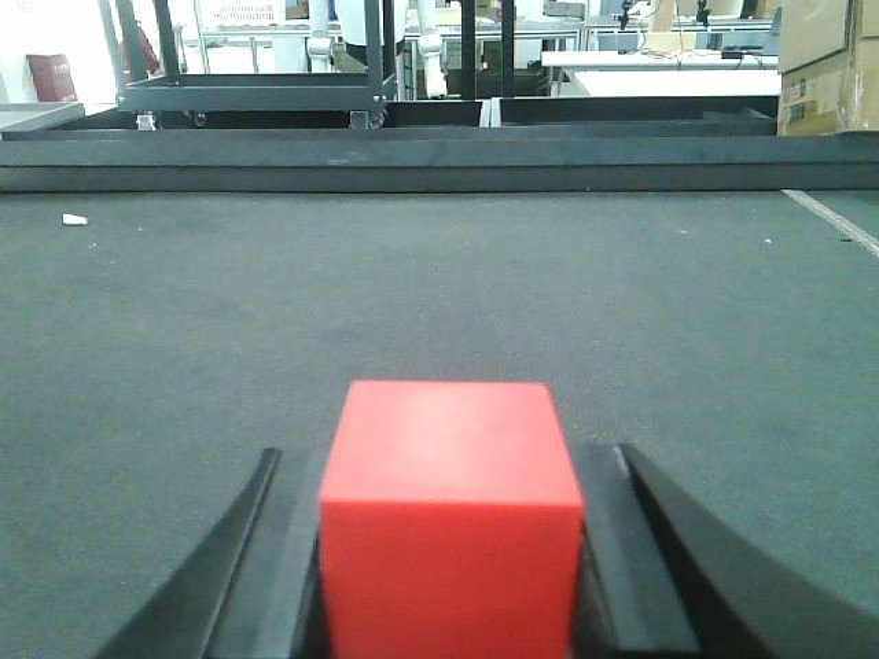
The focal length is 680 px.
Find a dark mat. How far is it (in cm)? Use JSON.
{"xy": [440, 302], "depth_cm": 68.8}
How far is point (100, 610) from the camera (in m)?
0.356
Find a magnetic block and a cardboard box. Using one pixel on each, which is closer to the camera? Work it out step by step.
Magnetic block: pixel (448, 510), depth ≈ 8.3 cm
Cardboard box: pixel (823, 61), depth ≈ 98.6 cm
Comparison: 8.3 < 98.6
Closer to the camera: magnetic block
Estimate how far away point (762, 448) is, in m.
0.468
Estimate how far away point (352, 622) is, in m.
0.089
